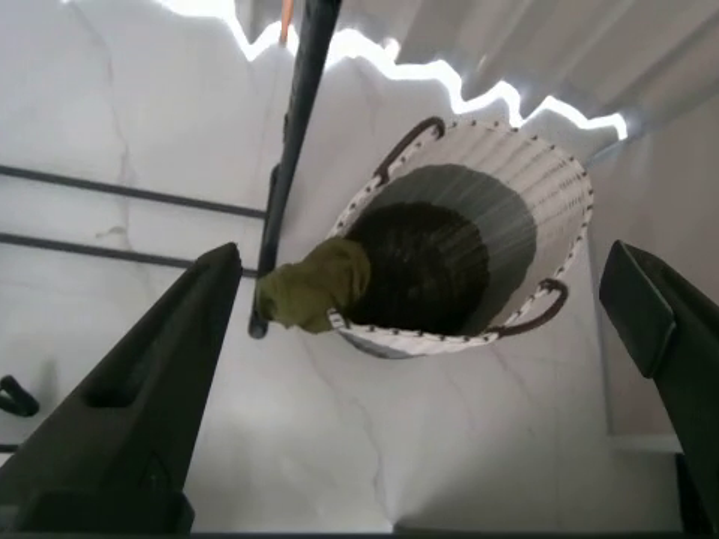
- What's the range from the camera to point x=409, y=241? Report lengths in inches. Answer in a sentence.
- Seen from the camera, point x=409, y=241 lies at a depth of 46 in.
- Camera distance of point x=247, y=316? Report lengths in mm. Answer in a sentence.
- Looking through the camera, point x=247, y=316 is about 1072 mm away.
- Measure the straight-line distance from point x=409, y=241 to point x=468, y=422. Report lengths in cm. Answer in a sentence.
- Measured in 3D, the distance from point x=409, y=241 to point x=468, y=422 is 45 cm.
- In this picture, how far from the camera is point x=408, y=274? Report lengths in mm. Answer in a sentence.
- In this image, the depth of point x=408, y=274 is roughly 1172 mm.
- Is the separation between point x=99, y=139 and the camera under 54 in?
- yes
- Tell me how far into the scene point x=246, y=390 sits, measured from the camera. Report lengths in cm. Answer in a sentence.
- From where the picture was taken, point x=246, y=390 is about 103 cm away.
